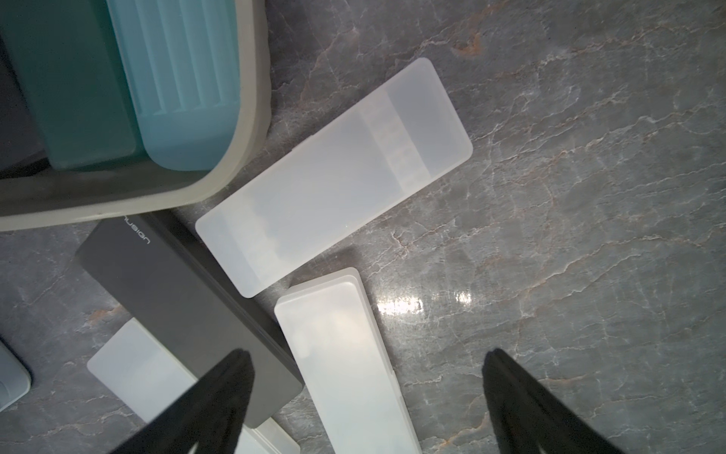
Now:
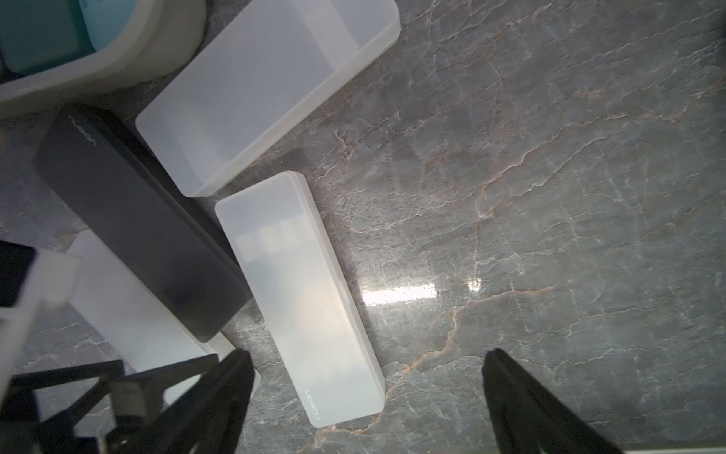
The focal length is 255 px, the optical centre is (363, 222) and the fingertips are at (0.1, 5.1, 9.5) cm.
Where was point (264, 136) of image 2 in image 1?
[327, 244]
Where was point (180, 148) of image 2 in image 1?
[241, 249]
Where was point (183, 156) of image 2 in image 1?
[243, 256]
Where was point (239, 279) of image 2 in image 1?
[291, 370]
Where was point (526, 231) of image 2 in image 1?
[563, 329]
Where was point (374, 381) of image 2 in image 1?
out of view
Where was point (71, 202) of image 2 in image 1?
[118, 295]
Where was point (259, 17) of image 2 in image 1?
[334, 140]
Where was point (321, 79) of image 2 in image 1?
[390, 201]
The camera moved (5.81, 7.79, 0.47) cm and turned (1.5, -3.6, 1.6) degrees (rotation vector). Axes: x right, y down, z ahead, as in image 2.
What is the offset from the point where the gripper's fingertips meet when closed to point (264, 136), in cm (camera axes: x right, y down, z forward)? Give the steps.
Match in image 1: (327, 244)
Lens distortion: small
With the camera's turn undone = (327, 244) rotated by (-1.5, 3.6, -1.6) degrees = (344, 251)
Disparity in y = 251 - 136 = 115 px
Pixels from centre = 251 - 222 = 29 px
Depth = (focal length * move down - pixels from centre * move ahead) / disparity = (255 * 7.79 - 29 * 0.47) / 115 = (1986.45 - 13.63) / 115 = 1972.82 / 115 = 17.2 cm
Right of the camera: about -6.7 cm
Down from the camera: about -5.4 cm
From the fingertips = (right, down, depth) - fingertips = (-6.7, -5.4, 17.2) - (0.1, 5.1, 9.5) = (-6.8, -10.5, 7.7) cm
Between the fingers? no
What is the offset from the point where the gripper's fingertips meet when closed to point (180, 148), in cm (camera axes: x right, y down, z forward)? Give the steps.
Match in image 1: (241, 249)
Lens distortion: small
With the camera's turn undone = (241, 249) rotated by (-1.5, 3.6, -1.6) degrees = (261, 258)
Disparity in y = 258 - 148 = 110 px
Pixels from centre = 258 - 222 = 36 px
Depth = (focal length * move down - pixels from centre * move ahead) / disparity = (255 * 7.79 - 36 * 0.47) / 110 = (1986.45 - 16.92) / 110 = 1969.53 / 110 = 17.9 cm
Right of the camera: about -12.9 cm
Down from the camera: about -4.9 cm
From the fingertips = (right, down, depth) - fingertips = (-12.9, -4.9, 17.9) - (0.1, 5.1, 9.5) = (-13.0, -10.0, 8.4) cm
Between the fingers? no
